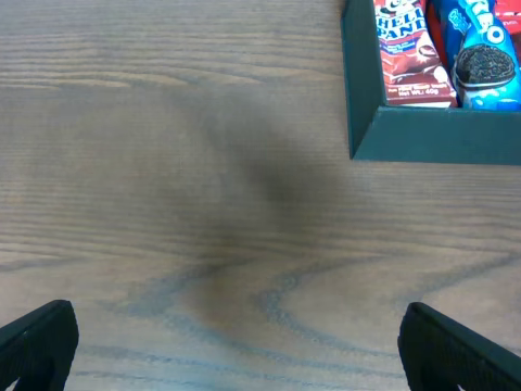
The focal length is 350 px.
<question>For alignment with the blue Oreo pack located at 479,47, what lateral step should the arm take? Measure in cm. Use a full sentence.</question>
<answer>The off-center distance of the blue Oreo pack located at 479,47 from the gripper centerline is 18.9 cm to the right.</answer>
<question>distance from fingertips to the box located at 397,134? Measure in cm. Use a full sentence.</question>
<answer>The distance from the fingertips to the box located at 397,134 is 24.1 cm.</answer>
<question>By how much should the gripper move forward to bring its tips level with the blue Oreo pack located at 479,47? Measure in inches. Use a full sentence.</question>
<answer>Along where the gripper points, the separation between its tips and the blue Oreo pack located at 479,47 is 8.8 in.</answer>
